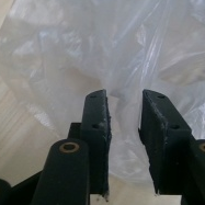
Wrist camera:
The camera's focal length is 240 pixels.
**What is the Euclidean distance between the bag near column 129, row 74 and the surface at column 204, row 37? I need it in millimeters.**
approx 58 mm

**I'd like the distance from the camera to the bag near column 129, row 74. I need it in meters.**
About 0.16 m from the camera.

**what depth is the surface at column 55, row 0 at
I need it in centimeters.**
That's 17 cm.

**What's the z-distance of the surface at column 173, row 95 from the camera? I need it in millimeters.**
The depth is 154 mm.

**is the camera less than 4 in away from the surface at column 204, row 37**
No

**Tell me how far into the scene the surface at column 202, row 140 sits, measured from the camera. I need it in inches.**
Around 3 in.

